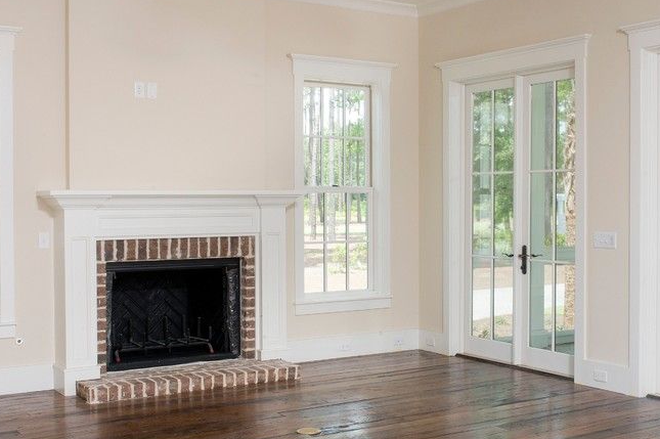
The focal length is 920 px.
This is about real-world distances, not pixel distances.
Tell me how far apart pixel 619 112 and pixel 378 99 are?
242 centimetres

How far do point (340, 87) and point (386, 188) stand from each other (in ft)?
3.18

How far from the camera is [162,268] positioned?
6.95 meters

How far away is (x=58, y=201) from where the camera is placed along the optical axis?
642 centimetres

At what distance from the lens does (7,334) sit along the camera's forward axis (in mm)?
6560

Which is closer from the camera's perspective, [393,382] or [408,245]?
[393,382]

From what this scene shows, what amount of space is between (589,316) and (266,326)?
98.9 inches

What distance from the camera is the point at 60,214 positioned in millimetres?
6580

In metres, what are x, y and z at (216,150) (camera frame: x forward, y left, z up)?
(7.21, 0.88, 0.53)

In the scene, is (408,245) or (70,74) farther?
(408,245)

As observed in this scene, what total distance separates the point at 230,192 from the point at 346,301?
1.56 m

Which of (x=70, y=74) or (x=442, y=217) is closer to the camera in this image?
(x=70, y=74)

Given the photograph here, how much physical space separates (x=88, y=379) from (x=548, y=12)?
14.1 ft

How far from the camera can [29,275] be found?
21.8 ft

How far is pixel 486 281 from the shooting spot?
7655mm

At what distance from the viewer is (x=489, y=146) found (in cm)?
760

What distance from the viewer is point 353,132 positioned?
8.07 meters

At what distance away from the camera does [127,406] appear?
20.0 ft

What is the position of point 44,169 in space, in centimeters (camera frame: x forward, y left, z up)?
(666, 202, 35)

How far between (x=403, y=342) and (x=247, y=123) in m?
2.45

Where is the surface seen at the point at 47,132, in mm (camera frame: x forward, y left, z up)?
(6665, 1995, 614)
